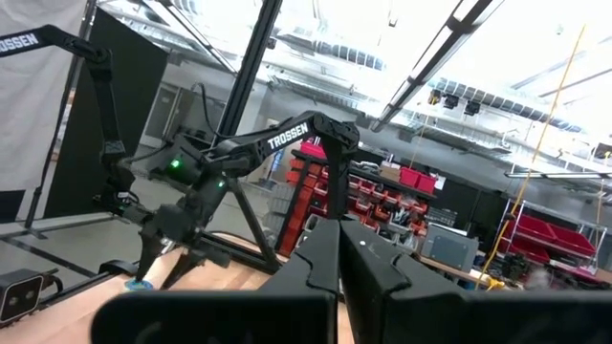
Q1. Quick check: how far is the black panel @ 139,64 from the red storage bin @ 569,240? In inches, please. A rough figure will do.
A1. 187

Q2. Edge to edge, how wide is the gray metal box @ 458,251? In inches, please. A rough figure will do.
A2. 8

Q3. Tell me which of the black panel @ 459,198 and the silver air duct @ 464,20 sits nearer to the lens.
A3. silver air duct

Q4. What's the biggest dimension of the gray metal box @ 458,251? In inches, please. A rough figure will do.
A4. 13

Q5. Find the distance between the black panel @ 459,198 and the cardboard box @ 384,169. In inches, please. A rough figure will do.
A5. 81

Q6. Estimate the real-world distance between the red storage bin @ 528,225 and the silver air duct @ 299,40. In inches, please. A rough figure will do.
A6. 136

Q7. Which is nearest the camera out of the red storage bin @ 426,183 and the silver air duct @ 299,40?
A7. red storage bin

